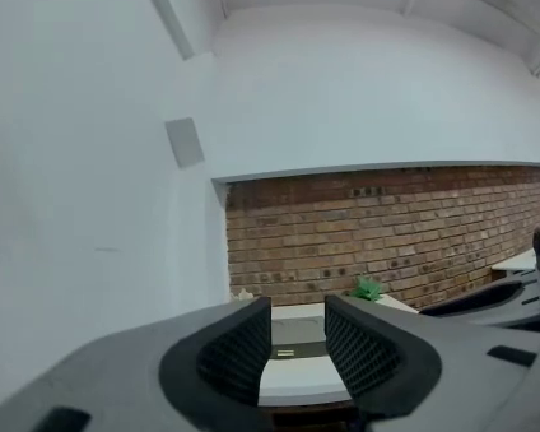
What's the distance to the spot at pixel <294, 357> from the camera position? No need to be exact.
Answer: Around 443 mm
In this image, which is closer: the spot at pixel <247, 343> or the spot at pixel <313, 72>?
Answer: The spot at pixel <247, 343>
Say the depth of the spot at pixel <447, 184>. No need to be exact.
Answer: Around 881 mm
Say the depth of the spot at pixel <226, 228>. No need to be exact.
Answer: Around 1048 mm
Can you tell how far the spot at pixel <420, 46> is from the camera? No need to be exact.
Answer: Around 907 mm
